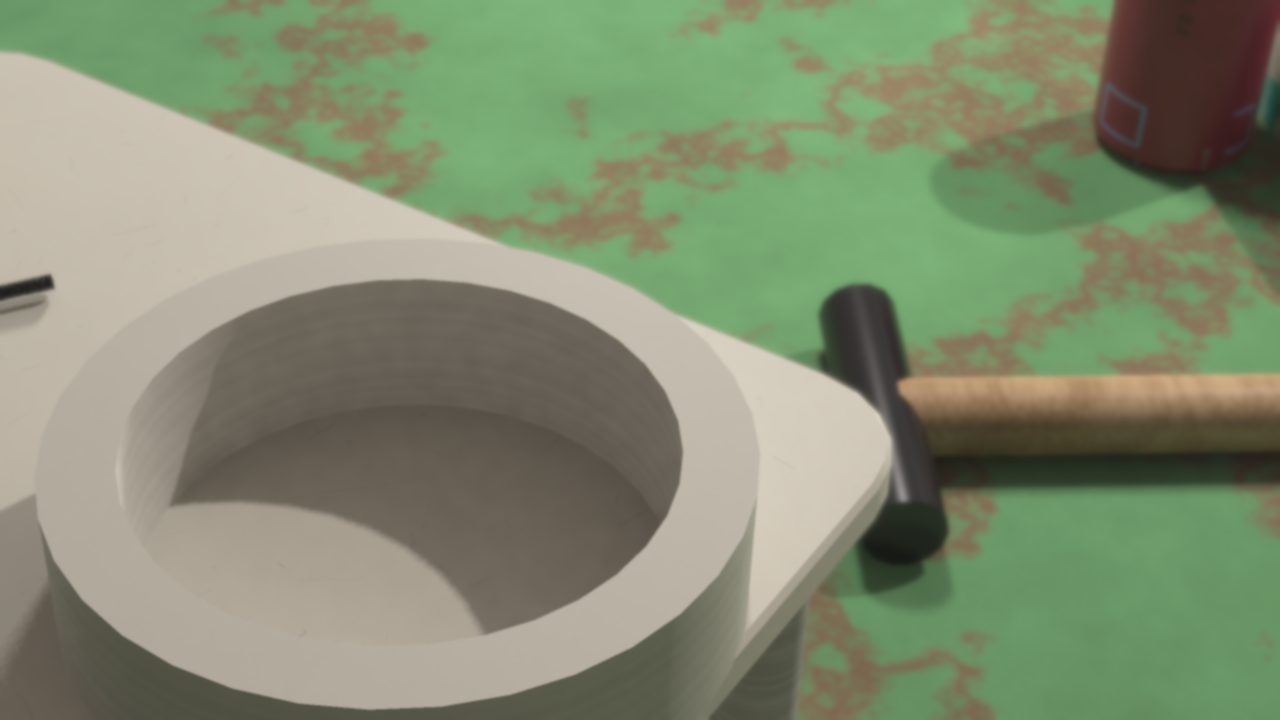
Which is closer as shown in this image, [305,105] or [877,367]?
[877,367]

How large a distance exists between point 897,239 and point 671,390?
526 mm

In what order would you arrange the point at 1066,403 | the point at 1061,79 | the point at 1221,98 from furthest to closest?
the point at 1061,79, the point at 1221,98, the point at 1066,403

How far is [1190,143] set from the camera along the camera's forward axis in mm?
860

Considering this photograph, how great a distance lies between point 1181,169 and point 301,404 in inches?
23.09

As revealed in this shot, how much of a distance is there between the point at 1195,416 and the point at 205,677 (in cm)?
50.9

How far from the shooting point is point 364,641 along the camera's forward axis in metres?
0.312

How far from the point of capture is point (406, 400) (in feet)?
1.154

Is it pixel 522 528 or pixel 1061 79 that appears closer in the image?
pixel 522 528

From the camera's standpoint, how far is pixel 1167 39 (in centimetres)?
83.7

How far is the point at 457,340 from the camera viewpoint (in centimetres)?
34.4

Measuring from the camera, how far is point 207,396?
1.088ft

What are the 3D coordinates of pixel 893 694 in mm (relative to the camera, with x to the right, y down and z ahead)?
(73, 96, 655)

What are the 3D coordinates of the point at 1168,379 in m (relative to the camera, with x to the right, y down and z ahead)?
(0.170, 0.006, 0.734)

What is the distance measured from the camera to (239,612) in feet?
1.036

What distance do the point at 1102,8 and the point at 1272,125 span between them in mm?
108

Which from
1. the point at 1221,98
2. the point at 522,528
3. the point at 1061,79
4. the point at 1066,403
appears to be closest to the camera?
the point at 522,528

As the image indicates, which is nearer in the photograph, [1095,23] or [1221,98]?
[1221,98]

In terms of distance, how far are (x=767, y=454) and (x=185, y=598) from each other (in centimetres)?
10.0

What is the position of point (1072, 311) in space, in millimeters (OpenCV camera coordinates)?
(153, -17, 804)

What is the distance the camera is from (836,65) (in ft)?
3.055

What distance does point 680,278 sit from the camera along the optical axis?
2.662 ft

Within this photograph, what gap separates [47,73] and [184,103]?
0.473 meters
